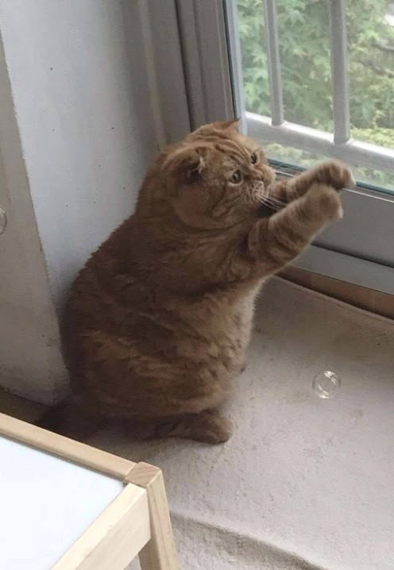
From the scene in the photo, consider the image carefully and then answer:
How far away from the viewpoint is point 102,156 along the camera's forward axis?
1.44m

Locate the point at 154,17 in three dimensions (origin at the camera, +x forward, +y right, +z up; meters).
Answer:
(1.46, -0.08, 0.52)

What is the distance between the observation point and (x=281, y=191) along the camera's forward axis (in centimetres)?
131

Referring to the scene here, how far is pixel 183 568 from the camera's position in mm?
1229

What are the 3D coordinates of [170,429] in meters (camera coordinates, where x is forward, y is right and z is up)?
(1.44, -0.05, -0.27)

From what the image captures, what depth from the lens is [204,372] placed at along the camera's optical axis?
135 centimetres

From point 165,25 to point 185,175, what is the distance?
0.46 m

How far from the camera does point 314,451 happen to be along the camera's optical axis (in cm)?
138

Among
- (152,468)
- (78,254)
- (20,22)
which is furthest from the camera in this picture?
(78,254)

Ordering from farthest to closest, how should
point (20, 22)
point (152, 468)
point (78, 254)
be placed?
point (78, 254)
point (20, 22)
point (152, 468)

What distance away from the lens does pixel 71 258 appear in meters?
1.42

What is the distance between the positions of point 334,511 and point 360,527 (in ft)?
0.17

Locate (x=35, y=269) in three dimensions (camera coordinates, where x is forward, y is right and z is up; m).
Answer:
(1.37, -0.29, 0.03)

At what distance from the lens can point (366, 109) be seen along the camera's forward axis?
4.77 ft

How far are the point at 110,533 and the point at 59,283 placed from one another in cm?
72

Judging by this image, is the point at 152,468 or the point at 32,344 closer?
the point at 152,468

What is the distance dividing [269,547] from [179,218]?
0.56m

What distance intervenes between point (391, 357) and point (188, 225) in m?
0.57

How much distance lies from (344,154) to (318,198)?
39cm

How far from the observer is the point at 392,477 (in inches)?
51.8

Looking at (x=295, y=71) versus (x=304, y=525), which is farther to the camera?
(x=295, y=71)

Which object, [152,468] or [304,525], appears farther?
[304,525]

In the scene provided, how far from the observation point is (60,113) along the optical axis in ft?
4.29
